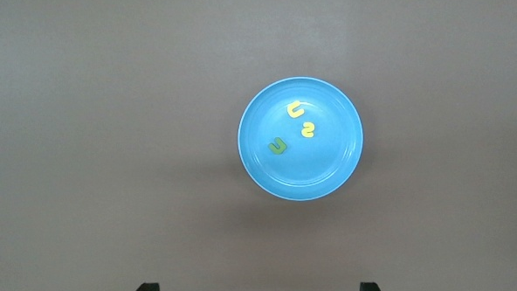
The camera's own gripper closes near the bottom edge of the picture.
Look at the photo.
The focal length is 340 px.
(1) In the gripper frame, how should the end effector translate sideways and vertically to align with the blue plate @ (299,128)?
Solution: 0.038 m to the right, 0.083 m up
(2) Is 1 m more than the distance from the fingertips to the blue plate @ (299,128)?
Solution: yes
